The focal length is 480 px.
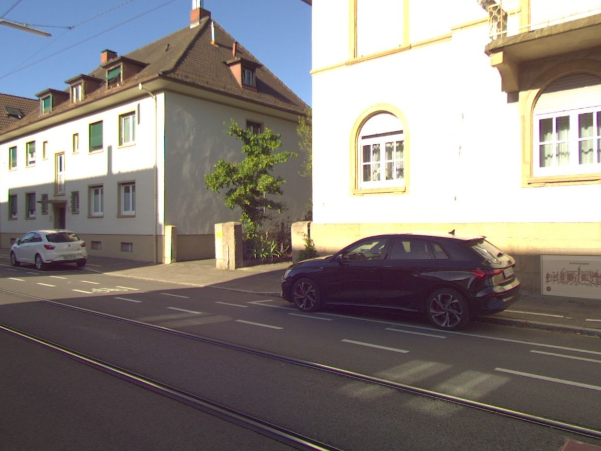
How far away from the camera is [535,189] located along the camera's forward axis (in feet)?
31.6

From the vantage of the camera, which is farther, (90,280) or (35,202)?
(35,202)

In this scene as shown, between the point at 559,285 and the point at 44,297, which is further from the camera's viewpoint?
the point at 44,297

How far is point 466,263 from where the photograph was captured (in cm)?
703

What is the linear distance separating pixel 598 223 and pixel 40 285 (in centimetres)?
1362

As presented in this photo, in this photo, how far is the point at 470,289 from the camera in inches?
278

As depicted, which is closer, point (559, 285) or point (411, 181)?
point (559, 285)

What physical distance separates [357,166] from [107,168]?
516 inches

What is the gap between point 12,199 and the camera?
2873 centimetres

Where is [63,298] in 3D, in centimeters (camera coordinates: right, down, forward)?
(-521, 156, 1039)

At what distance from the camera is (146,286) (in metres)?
13.8

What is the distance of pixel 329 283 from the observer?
8.57 meters

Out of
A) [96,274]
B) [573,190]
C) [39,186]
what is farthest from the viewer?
[39,186]

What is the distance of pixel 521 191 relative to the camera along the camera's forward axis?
32.1 feet

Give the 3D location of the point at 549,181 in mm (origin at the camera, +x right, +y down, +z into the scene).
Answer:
(4833, -822, 9404)

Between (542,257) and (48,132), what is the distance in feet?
80.6

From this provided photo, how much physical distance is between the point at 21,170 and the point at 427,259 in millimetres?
26687

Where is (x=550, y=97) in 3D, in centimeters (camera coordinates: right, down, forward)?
(500, -249, 964)

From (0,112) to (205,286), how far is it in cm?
3678

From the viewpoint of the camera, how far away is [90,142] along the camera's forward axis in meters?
22.3

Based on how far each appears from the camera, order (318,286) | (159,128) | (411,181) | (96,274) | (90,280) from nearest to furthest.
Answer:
(318,286)
(411,181)
(90,280)
(96,274)
(159,128)

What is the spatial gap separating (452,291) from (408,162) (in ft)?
16.8

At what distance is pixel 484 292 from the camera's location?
275 inches
